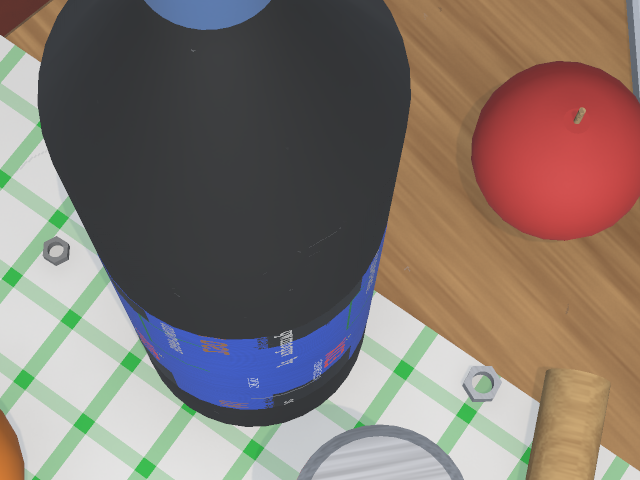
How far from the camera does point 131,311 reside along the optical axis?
422mm

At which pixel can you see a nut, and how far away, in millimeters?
(53, 243), 557 millimeters

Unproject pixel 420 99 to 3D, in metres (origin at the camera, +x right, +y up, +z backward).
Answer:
(0.042, 0.058, -0.582)

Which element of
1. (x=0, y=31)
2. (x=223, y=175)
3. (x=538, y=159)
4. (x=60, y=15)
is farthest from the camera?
(x=0, y=31)

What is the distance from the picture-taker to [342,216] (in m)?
0.32

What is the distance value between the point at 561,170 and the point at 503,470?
118 mm

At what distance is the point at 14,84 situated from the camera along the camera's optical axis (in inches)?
22.81

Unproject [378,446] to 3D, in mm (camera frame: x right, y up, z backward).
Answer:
(17, -60, -405)

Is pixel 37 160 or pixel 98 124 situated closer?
pixel 98 124

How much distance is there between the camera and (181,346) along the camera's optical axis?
41.6 cm

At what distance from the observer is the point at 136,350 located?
54.8 centimetres

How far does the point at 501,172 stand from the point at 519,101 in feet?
0.09

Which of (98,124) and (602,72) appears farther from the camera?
(602,72)

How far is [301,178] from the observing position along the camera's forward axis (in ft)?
1.00

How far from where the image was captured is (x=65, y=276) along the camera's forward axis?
55.6 cm

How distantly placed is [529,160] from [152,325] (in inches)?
6.78

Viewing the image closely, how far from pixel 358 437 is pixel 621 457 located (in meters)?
0.17

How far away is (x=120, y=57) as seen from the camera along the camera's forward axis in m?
0.29
